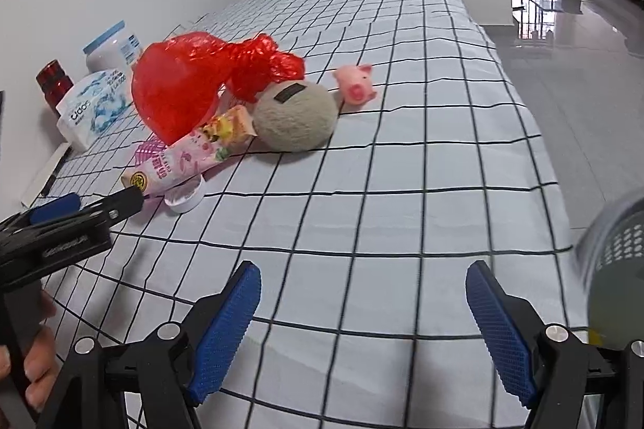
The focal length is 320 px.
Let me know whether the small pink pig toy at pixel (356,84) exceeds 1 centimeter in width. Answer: yep
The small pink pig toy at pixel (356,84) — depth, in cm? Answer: 26.3
